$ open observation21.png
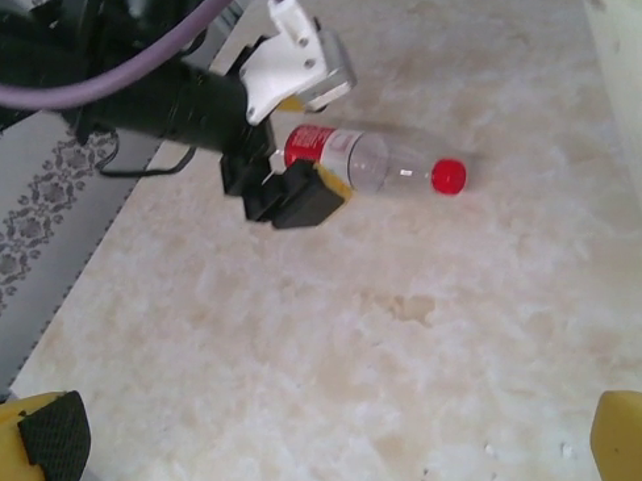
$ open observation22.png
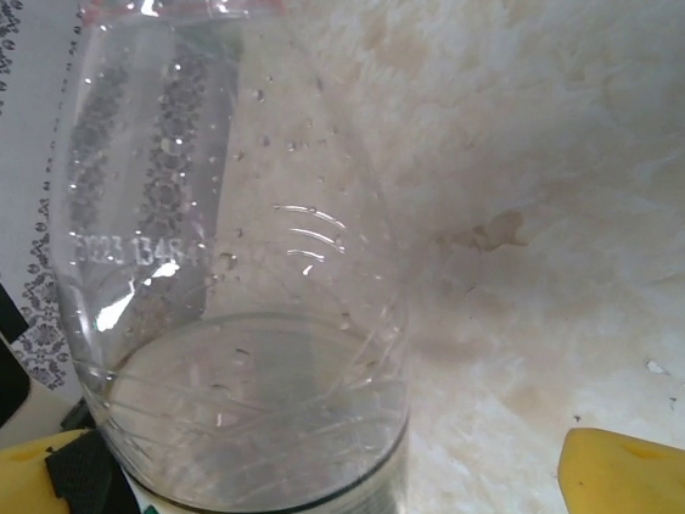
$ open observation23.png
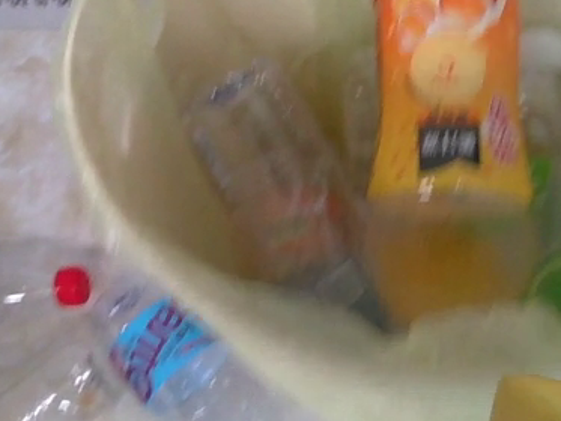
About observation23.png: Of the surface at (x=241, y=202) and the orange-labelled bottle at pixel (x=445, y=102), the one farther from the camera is the surface at (x=241, y=202).
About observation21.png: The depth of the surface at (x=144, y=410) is 563 mm.
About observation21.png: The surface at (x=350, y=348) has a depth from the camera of 466 mm.
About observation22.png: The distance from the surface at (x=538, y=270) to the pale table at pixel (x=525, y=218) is 37 mm.
